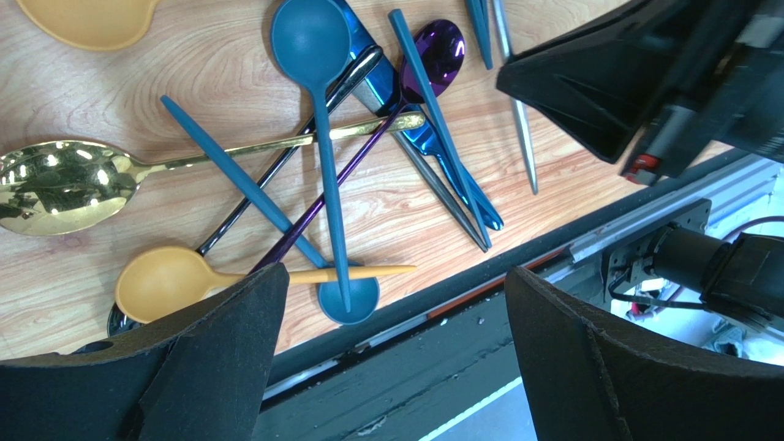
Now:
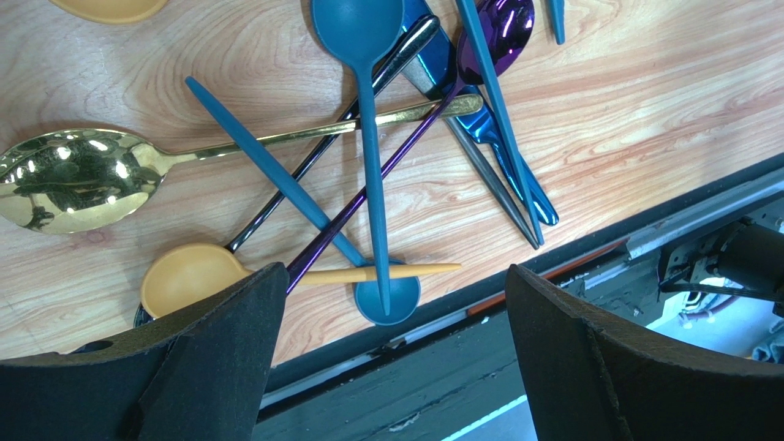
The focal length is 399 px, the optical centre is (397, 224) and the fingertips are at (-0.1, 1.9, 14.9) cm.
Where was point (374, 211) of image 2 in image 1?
[332, 214]
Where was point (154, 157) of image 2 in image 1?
[130, 167]
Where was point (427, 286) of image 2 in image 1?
[387, 288]
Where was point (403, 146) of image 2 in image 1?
[356, 156]
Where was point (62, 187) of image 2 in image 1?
[51, 189]
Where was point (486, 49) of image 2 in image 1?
[423, 73]
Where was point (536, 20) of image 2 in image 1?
[468, 49]
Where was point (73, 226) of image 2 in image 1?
[54, 229]
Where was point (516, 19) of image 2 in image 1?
[449, 48]
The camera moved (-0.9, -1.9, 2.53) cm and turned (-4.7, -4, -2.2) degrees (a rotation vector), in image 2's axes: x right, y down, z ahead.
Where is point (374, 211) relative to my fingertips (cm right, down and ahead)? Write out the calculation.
Same point in image 1: (332, 214)
Lens distortion: small
Without the rotation = (332, 214) rotated by (4.7, 4, 2.2) degrees = (361, 179)
Shift in y = 179 - 211 = -32 px
Pixels from centre = 179 - 224 = -45 px
Depth = (focal length × move down - pixels from centre × move ahead) / shift = (399 × (-1.9) - (-45) × 2.53) / (-32) = (-758.1 - (-113.85)) / (-32) = -644.25 / (-32) = 20.1 cm
Right of the camera = (x - centre x) × depth / focal length = (374 - 397) × 20.1 / 399 = -1.2 cm
Down from the camera = (y - centre y) × depth / focal length = (211 - 224) × 20.1 / 399 = -0.7 cm
Offset = (right, down, depth) - fingertips = (-1.2, -0.7, 20.1) - (-0.1, 1.9, 14.9) = (-1.1, -2.6, 5.2) cm
Between the fingers? no
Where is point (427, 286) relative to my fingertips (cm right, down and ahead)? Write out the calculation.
Same point in image 1: (387, 288)
Lens distortion: small
Without the rotation = (387, 288) rotated by (4.7, 4, 2.2) degrees = (413, 255)
Shift in y = 255 - 286 = -31 px
Pixels from centre = 255 - 224 = 31 px
Depth = (focal length × move down - pixels from centre × move ahead) / shift = (399 × (-1.9) - 31 × 2.53) / (-31) = (-758.1 - 78.43) / (-31) = -836.53 / (-31) = 27.0 cm
Right of the camera = (x - centre x) × depth / focal length = (427 - 397) × 27.0 / 399 = 2.0 cm
Down from the camera = (y - centre y) × depth / focal length = (286 - 224) × 27.0 / 399 = 4.2 cm
Offset = (right, down, depth) - fingertips = (2.0, 4.2, 27.0) - (-0.1, 1.9, 14.9) = (2.1, 2.3, 12.1) cm
Between the fingers? no
